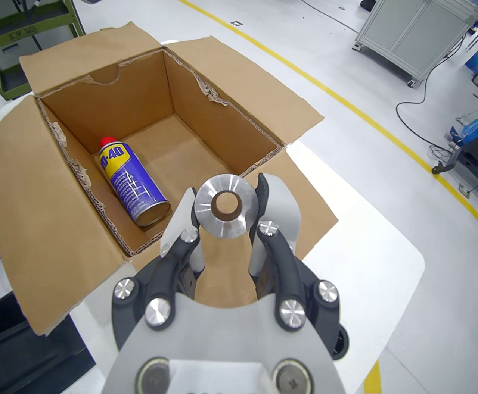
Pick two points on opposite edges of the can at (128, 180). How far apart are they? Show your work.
True size ≈ 6.1 cm
Edge pixels: (114, 190), (145, 169)
Size in the image = √((145 - 114)² + (190 - 169)²) = 37 px
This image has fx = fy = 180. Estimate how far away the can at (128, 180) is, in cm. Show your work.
Distance from the camera = focal length × true size / size in the image = 180 × 6.1 / 37 = 29.7 cm
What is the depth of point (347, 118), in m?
1.521
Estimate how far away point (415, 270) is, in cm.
35.0
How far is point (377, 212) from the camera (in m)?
0.401
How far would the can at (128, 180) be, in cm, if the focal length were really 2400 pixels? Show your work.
Distance from the camera = focal length × true size / size in the image = 2400 × 6.1 / 37 = 395.7 cm
